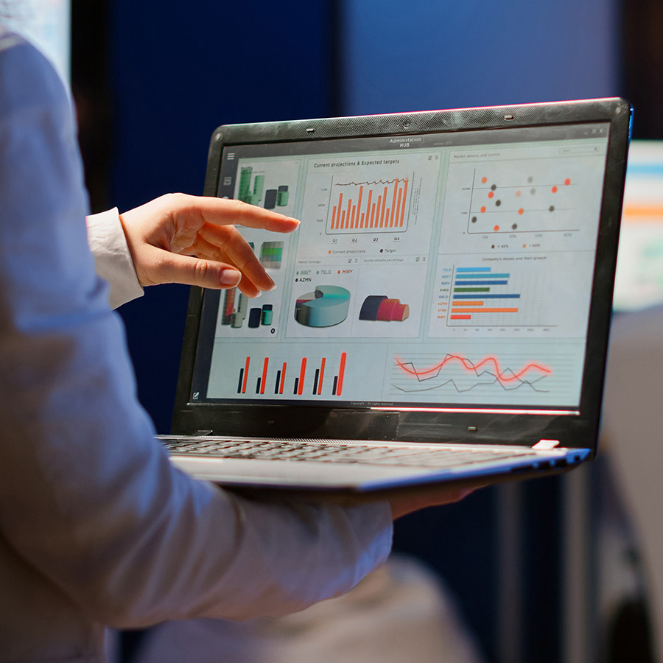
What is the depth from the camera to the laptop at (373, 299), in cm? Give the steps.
Edges: (189, 293), (613, 293)
True span across the view ~ 30.5 cm
Span in pixels = 613 - 189 = 424 px
Focal length ~ 1800 px
Depth = focal length * true span / span in pixels = 1800 * 30.5 / 424 = 129.5 cm
